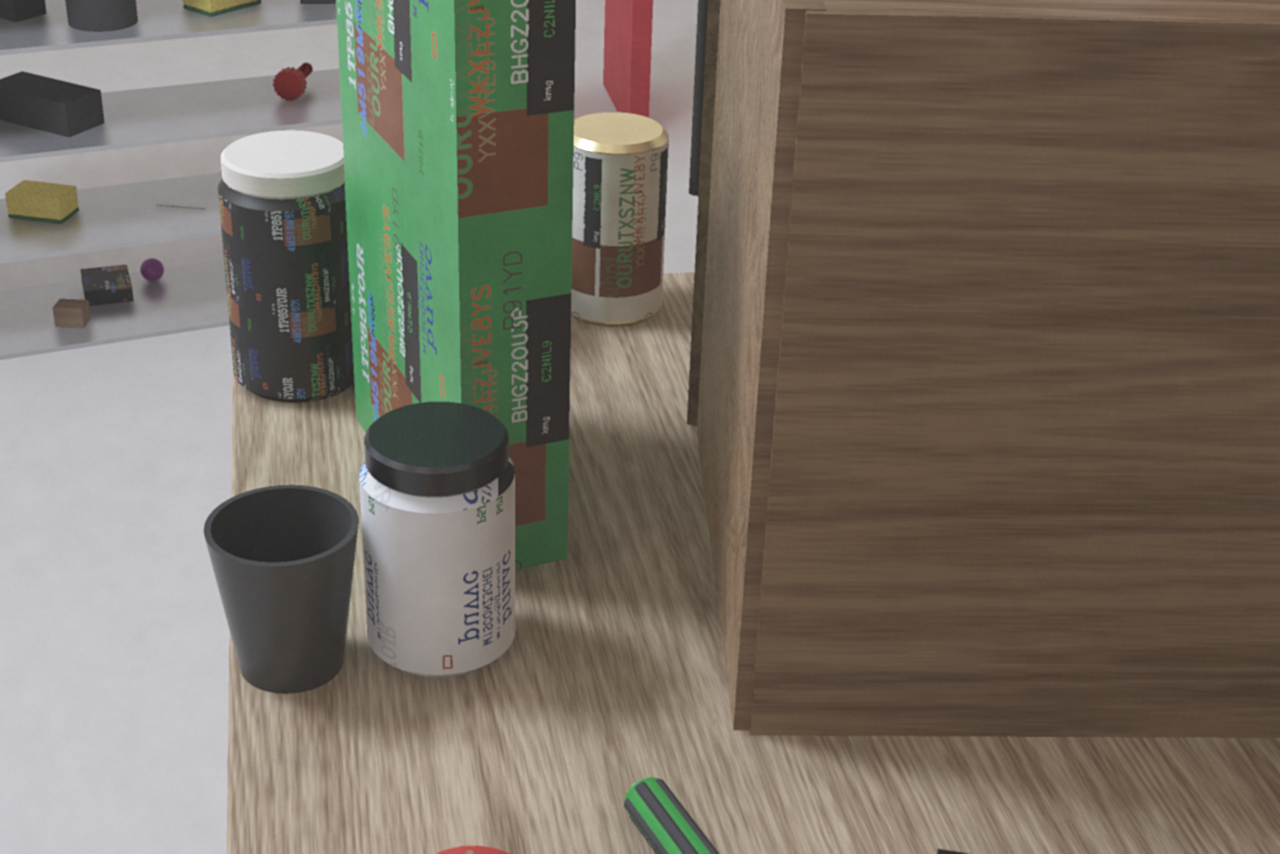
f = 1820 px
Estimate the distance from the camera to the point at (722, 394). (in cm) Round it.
88 cm

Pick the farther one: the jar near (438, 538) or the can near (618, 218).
the can

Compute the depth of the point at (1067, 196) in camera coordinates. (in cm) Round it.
68 cm

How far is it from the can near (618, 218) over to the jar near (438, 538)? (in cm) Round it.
38 cm

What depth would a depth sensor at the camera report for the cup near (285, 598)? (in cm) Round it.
79 cm

